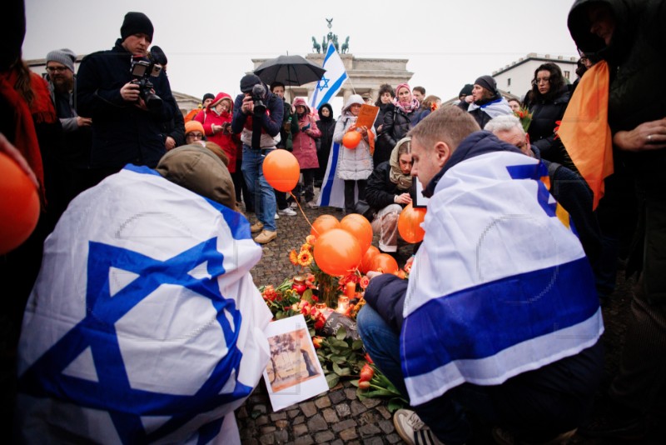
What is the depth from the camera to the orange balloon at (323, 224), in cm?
333.0
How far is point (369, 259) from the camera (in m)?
3.199
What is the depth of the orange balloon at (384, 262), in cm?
312.3
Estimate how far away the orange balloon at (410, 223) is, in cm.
310.2
